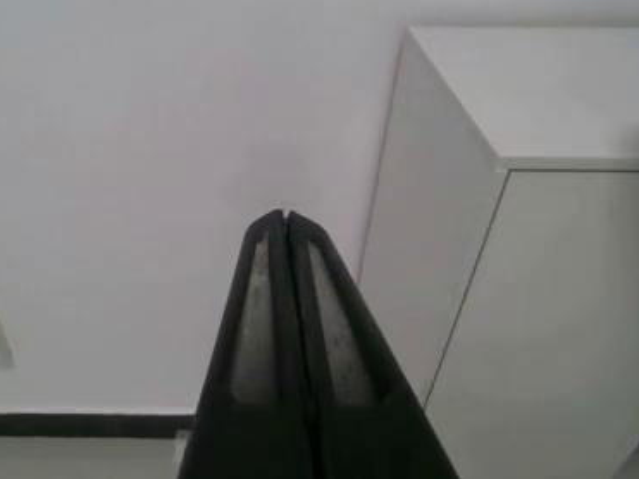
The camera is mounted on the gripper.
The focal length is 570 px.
Pixel (88,68) and the wall at (121,93) sit about 4.1 centimeters from each other.
Between pixel (140,414) and the wall at (121,93), the one that lies farther from the camera is pixel (140,414).
Pixel (486,336) lies at a distance from pixel (443,42) of about 26.7 centimeters.
Relative to the camera, pixel (486,336) sits at a depth of 47.2 centimeters.
Pixel (619,390) is at a depth of 55.5 centimeters.
